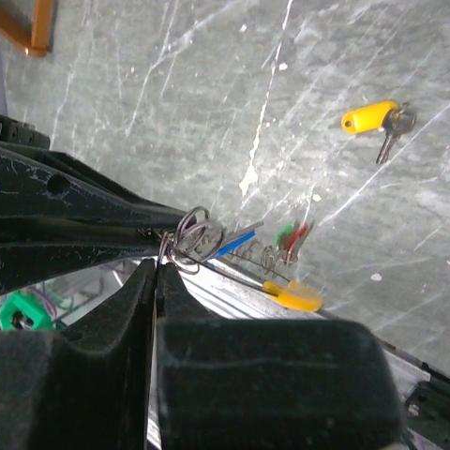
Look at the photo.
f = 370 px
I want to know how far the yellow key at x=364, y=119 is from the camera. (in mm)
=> Roughly 344mm.
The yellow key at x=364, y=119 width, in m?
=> roughly 0.022m
